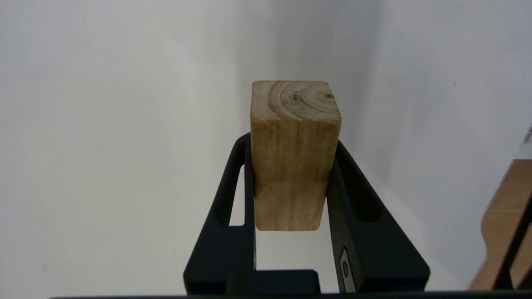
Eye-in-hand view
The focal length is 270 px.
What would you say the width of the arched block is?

Close to 2.9 centimeters.

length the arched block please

Roughly 6.4 centimeters at its longest.

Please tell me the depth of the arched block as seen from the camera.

About 9.4 centimeters.

